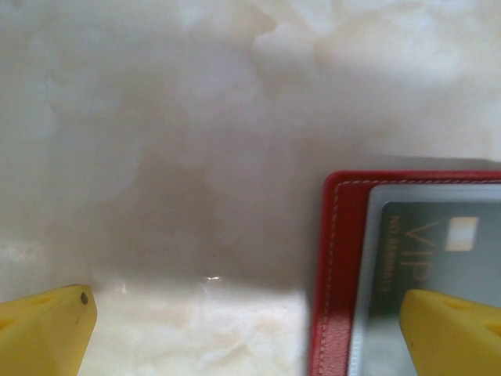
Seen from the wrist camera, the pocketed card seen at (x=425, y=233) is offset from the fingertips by 5.6 centimetres to the right.
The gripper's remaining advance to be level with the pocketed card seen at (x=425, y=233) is 1.1 centimetres.
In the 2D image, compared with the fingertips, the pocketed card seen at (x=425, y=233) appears higher.
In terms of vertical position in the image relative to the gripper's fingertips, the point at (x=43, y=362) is further down.
